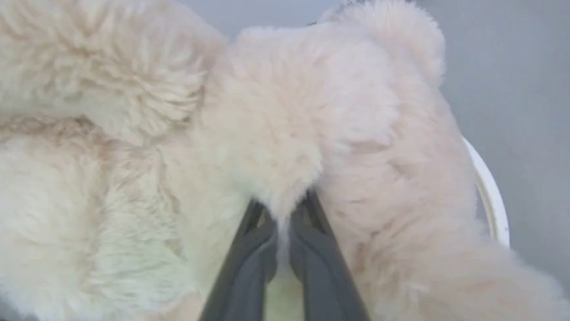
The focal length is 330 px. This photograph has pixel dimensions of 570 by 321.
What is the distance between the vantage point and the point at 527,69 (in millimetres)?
422

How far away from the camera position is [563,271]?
0.36m

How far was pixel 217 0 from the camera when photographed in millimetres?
325

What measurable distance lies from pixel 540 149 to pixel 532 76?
0.335 feet

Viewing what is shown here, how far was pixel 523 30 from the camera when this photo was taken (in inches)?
17.16

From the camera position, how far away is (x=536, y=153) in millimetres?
395

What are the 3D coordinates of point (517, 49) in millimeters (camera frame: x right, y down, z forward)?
(316, -151, 430)

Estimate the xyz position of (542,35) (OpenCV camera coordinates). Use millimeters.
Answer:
(355, -173, 432)

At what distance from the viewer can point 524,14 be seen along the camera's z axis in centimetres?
44.2

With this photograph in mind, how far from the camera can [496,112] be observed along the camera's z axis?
0.41 metres

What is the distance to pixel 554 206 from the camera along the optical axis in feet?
1.24

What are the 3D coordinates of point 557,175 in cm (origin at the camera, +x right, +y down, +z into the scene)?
(33.7, 1.9, 38.6)

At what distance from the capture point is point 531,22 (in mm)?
438
